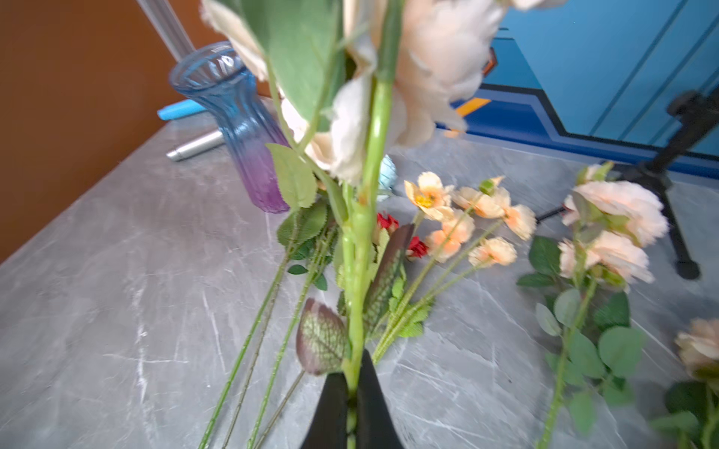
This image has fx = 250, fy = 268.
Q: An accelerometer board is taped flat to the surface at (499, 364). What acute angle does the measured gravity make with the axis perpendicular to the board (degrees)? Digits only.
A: 0
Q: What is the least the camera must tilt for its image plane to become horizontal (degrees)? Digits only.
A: 34
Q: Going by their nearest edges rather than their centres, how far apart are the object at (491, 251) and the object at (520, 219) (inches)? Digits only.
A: 1.4
